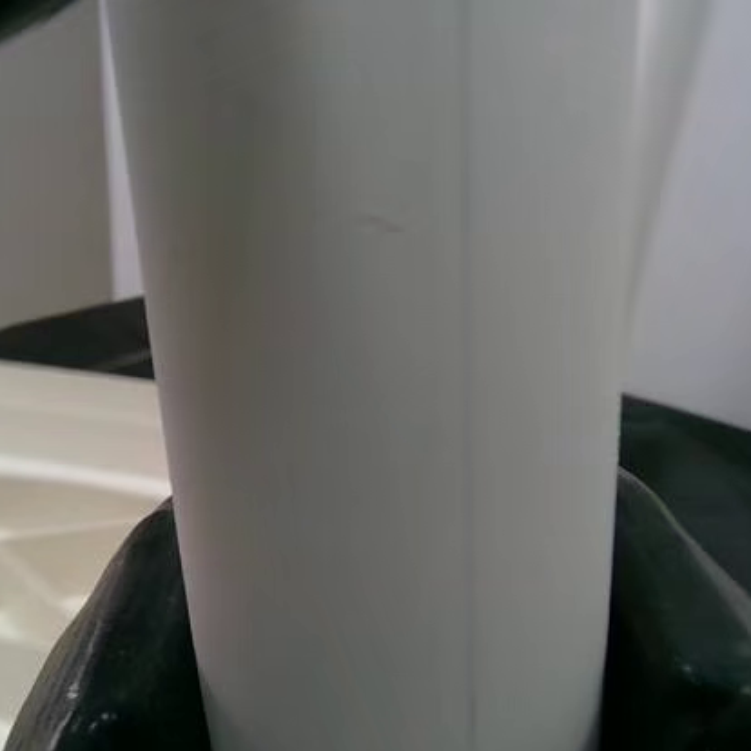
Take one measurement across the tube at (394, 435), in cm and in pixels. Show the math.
Real size: about 3.8 cm
Endpoints: (165, 435), (617, 435)
Size in pixels = 617 - 165 = 452 px
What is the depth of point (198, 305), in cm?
5.6
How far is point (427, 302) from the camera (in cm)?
5.2
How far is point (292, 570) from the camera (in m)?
0.055
